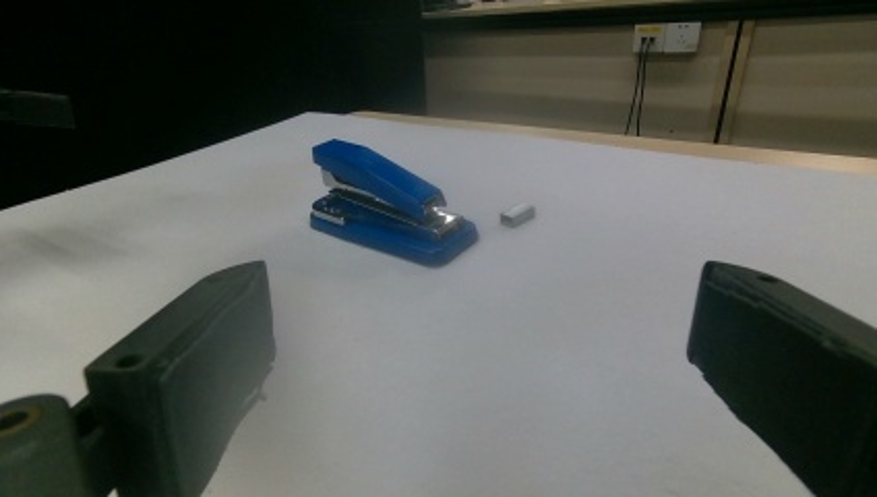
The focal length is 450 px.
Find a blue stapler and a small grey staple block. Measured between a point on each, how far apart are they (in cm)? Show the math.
Blue stapler: pixel (379, 212), depth: about 31.1 cm
Small grey staple block: pixel (520, 214), depth: about 31.7 cm
Difference in the image plane: about 9.8 cm
Depth difference = 31.7 - 31.1 = 0.6 cm
Straight-line distance = sqrt(difference in the image plane^2 + depth difference^2) = sqrt(9.8^2 + 0.6^2) = 9.8 cm
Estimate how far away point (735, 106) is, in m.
1.283
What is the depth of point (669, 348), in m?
0.202
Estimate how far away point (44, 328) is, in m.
0.270
